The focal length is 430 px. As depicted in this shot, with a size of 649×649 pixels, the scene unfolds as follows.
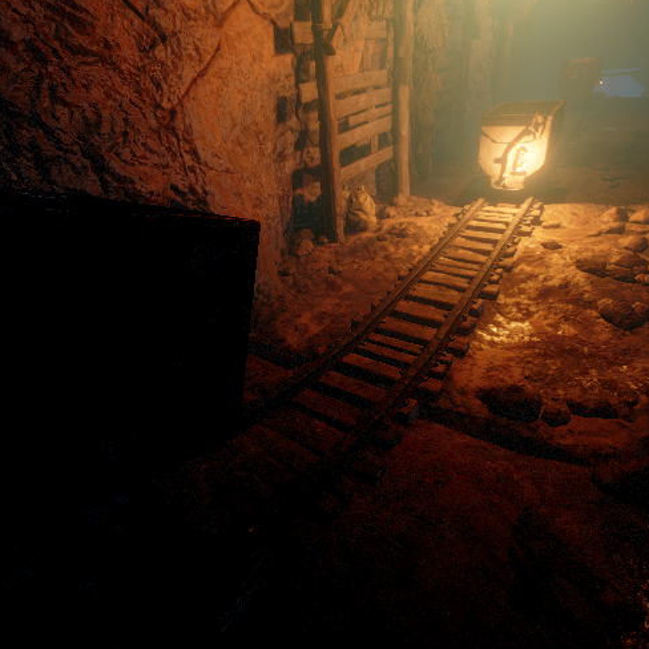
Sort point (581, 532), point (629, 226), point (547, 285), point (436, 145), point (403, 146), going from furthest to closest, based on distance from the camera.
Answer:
point (436, 145) > point (403, 146) > point (629, 226) > point (547, 285) > point (581, 532)

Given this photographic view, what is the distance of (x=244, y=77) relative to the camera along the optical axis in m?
4.85

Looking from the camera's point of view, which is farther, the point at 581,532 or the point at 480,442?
the point at 480,442

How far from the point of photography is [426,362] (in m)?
3.79

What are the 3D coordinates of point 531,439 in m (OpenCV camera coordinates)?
(1.54, 0.85, 3.43)

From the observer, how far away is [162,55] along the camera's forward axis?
3846mm

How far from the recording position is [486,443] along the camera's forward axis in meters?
3.30

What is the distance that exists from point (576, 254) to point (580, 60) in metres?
11.3

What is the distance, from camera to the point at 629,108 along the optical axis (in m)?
15.2

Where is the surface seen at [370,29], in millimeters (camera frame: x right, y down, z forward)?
(722, -4665, 6453)

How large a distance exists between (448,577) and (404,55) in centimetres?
780

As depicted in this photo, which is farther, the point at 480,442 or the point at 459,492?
the point at 480,442

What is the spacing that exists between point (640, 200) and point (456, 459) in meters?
7.21

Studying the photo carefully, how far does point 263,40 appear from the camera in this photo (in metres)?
4.97

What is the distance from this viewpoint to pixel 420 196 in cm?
866

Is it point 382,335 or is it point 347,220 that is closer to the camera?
point 382,335

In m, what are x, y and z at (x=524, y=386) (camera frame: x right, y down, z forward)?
(1.67, 0.50, 3.80)

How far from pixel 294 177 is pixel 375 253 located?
1939mm

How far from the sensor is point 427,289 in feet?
16.9

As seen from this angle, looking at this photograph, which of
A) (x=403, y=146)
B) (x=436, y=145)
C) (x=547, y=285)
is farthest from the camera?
(x=436, y=145)

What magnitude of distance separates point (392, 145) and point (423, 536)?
24.4 feet

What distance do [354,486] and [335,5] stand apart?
241 inches

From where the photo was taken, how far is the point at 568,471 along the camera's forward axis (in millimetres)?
2933
